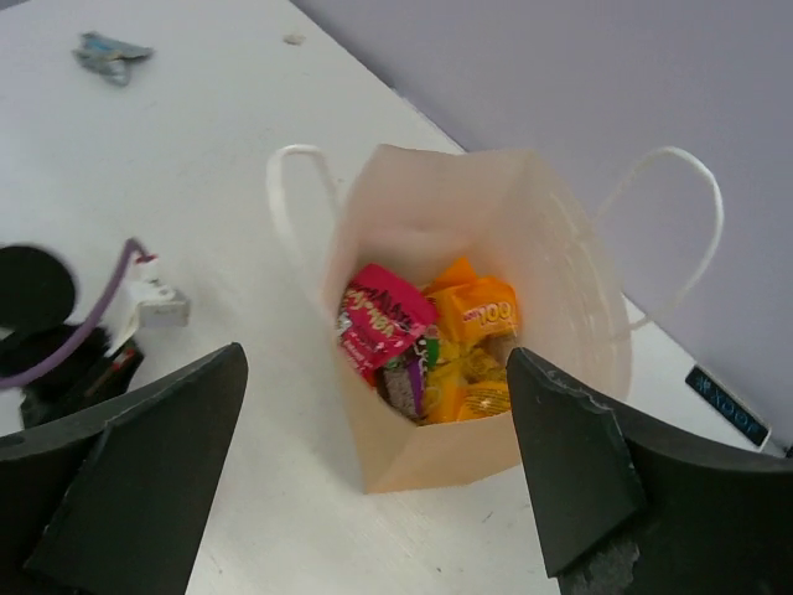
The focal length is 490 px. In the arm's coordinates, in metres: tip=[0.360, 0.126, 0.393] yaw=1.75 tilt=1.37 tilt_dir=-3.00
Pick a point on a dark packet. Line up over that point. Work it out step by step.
Dark packet: pixel (407, 382)
Where the gripper would land: (321, 494)
Error right in the image ≈ 0.058 m
Error up in the image ≈ 0.076 m
Image right, in the arm's axes = (cos(yaw), sin(yaw)) = (cos(1.75), sin(1.75)) = (-0.178, 0.984)
Image up, in the arm's axes = (-sin(yaw), cos(yaw)) = (-0.984, -0.178)
Move = error right * image right + error up * image up = 0.058 * (-0.178, 0.984) + 0.076 * (-0.984, -0.178) = (-0.085, 0.044) m
New position = tip + move = (0.360, 0.126) + (-0.085, 0.044) = (0.275, 0.170) m
Distance to move = sqrt((-0.085)^2 + 0.044^2) = 0.096 m
Lined up to begin with (within 0.02 m)? 0.096 >= 0.02, so no
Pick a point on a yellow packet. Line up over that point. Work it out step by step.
Yellow packet: pixel (471, 378)
Where the gripper would land: (321, 494)
Error right in the image ≈ 0.115 m
Error up in the image ≈ 0.083 m
Image right, in the arm's axes = (cos(yaw), sin(yaw)) = (cos(1.75), sin(1.75)) = (-0.178, 0.984)
Image up, in the arm's axes = (-sin(yaw), cos(yaw)) = (-0.984, -0.178)
Move = error right * image right + error up * image up = 0.115 * (-0.178, 0.984) + 0.083 * (-0.984, -0.178) = (-0.102, 0.098) m
New position = tip + move = (0.360, 0.126) + (-0.102, 0.098) = (0.258, 0.224) m
Distance to move = sqrt((-0.102)^2 + 0.098^2) = 0.141 m
Lined up to begin with (within 0.02 m)? 0.141 >= 0.02, so no
